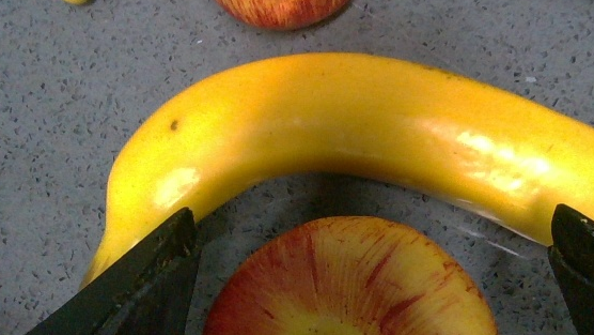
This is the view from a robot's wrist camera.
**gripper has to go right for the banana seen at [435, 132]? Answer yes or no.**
Yes

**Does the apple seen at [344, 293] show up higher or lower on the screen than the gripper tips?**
In the photo, the apple seen at [344, 293] appears lower than the gripper tips.

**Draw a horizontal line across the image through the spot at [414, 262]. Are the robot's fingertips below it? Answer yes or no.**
No.

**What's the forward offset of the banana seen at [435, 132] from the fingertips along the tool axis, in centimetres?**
About 2.5 cm, forward only.

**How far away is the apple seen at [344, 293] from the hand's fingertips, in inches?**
Approximately 0.8 in.

